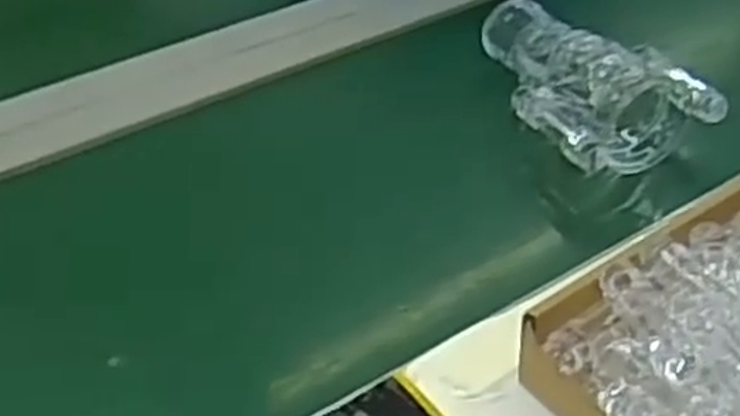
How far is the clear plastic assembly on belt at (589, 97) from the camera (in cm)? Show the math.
Edge pixels: (502, 1), (709, 125)
Real size ≈ 18.2 cm
Size in the image = √((709 − 502)² + (125 − 1)²) = 241 px
Focal length ≈ 1030 px
Distance from the camera = focal length × real size ÷ size in the image = 1030 × 18.2 ÷ 241 = 77.8 cm
